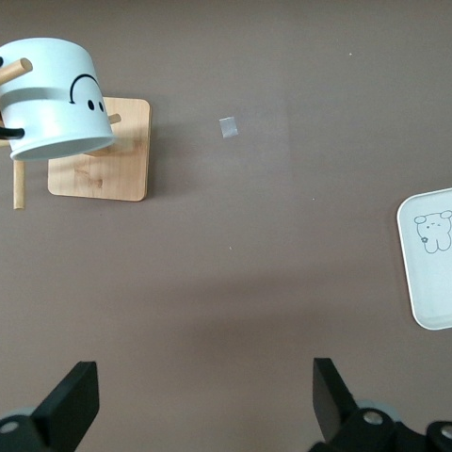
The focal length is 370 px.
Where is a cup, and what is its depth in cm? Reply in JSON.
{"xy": [53, 110], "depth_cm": 30.4}
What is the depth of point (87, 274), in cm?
61.0
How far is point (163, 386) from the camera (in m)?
0.620
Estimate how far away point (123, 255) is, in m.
0.604
